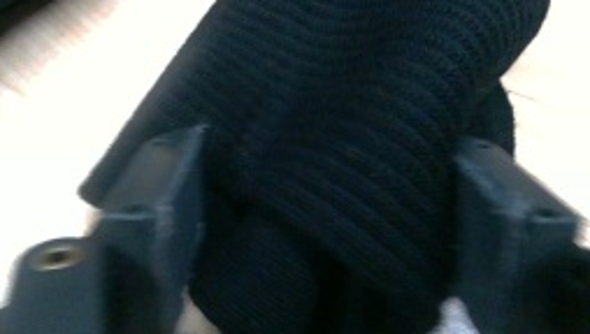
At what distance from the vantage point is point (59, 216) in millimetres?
109

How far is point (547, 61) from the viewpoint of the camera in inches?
5.43

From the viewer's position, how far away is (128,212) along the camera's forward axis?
65 mm

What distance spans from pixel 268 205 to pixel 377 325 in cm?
3.4

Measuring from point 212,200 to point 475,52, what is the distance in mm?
50

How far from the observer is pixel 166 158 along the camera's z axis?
7.9 centimetres

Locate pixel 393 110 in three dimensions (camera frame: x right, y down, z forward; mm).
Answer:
(15, -9, 80)

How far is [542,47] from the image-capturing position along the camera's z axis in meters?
0.140

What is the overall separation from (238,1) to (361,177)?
1.70 inches

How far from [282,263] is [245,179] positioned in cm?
1.5

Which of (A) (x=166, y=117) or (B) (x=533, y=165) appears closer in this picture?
(A) (x=166, y=117)

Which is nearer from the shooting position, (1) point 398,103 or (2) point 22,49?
(1) point 398,103

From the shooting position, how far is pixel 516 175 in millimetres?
77

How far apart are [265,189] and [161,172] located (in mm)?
18

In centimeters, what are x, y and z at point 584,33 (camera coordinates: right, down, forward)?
(8.0, -3.7, 14.3)

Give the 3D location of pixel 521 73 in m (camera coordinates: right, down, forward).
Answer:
(0.059, -0.025, 0.135)

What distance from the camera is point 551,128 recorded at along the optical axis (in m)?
0.128

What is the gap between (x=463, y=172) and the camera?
79 millimetres

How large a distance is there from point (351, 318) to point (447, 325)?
0.081 feet

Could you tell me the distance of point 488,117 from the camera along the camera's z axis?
96 mm

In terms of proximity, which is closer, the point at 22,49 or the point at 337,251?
the point at 337,251
